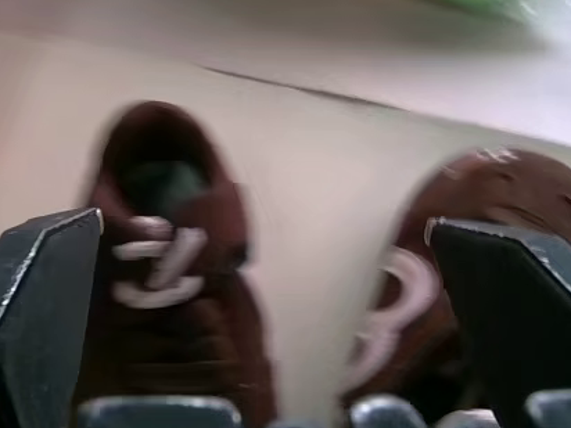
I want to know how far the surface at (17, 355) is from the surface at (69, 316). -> 1.9 centimetres
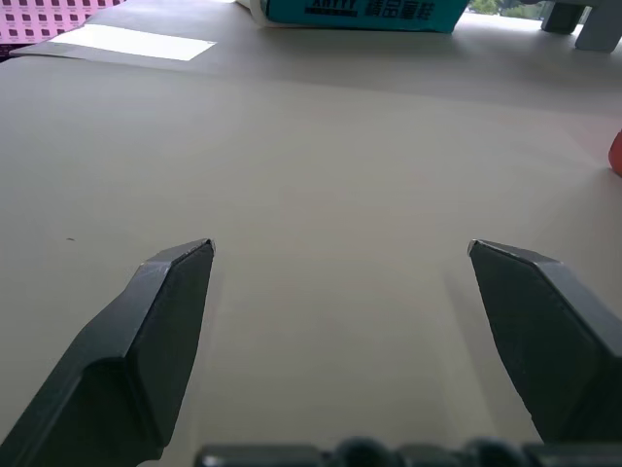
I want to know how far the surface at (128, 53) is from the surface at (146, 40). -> 3.3 centimetres
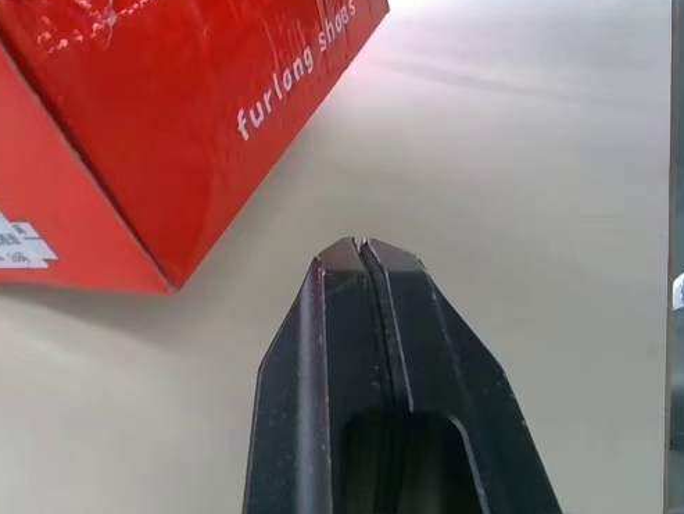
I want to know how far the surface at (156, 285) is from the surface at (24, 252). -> 4.8 centimetres
